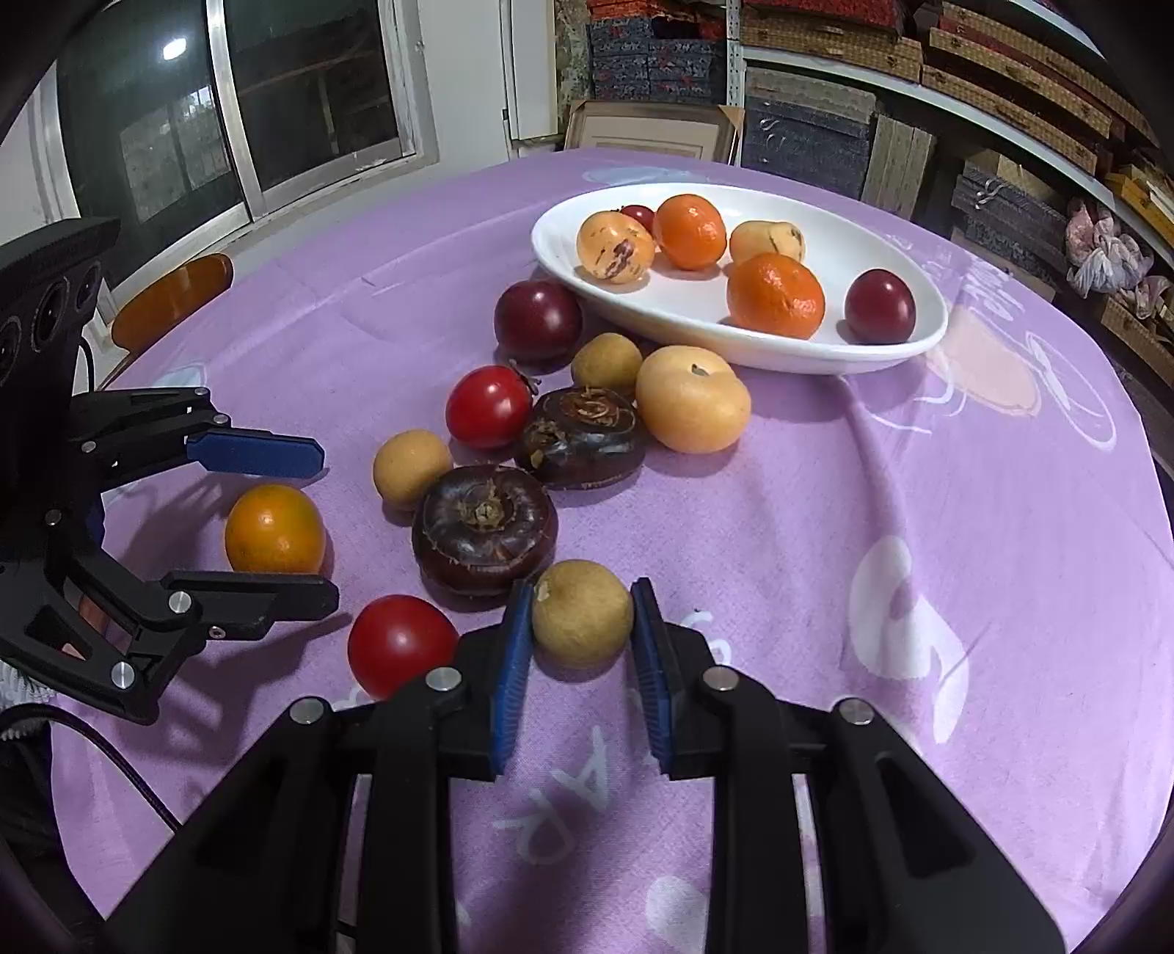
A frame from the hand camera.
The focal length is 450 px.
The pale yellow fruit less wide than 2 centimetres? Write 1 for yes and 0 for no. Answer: 0
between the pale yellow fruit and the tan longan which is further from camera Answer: The pale yellow fruit.
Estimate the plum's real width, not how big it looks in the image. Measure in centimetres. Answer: 4.1 centimetres.
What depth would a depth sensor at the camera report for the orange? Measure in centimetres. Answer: 11.8 centimetres.
